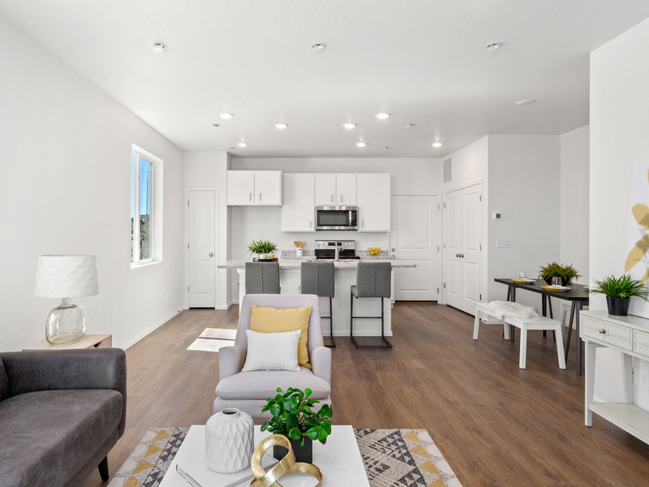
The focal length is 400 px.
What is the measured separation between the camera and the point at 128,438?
2443mm

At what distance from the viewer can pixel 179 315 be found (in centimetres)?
611

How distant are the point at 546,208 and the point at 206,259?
516cm

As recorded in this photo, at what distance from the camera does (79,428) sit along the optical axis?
1.65 m

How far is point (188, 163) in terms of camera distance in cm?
659

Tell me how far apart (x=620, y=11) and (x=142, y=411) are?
13.5 ft

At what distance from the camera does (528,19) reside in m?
2.68

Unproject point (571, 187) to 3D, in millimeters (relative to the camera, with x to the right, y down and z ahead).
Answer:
(3273, -745, 5612)

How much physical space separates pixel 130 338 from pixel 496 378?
12.5ft

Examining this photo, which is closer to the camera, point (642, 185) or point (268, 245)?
point (642, 185)

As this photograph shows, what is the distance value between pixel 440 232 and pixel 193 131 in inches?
181

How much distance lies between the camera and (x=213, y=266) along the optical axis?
21.5ft

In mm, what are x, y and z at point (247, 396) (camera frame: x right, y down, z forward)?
(-454, 885, 2305)

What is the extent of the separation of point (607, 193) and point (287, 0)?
2.59 m

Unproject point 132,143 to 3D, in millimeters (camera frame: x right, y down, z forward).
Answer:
(-2237, -1167, 4504)

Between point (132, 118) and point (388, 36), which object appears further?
point (132, 118)

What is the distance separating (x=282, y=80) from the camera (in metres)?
3.61

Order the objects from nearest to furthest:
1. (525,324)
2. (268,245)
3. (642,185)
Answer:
(642,185) < (525,324) < (268,245)

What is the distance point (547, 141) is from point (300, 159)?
12.5ft

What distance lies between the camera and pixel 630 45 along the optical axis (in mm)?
2847

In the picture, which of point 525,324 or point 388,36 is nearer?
point 388,36

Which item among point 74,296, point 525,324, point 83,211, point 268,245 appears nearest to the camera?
point 74,296

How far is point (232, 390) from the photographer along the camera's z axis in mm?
2304
